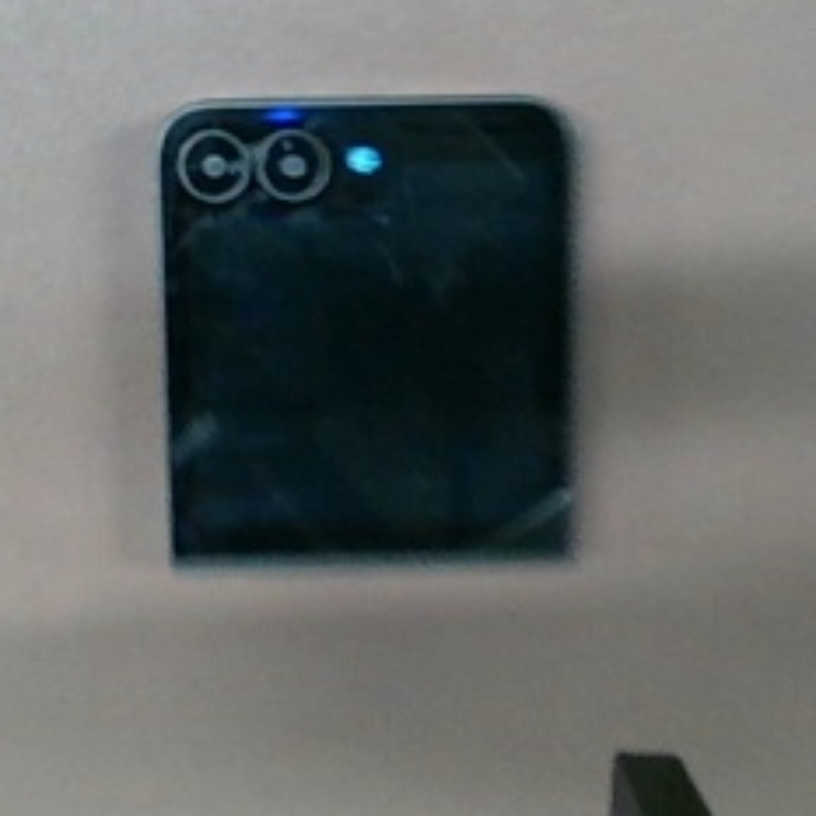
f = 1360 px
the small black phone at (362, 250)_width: 71 mm.
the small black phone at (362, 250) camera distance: 231 mm.
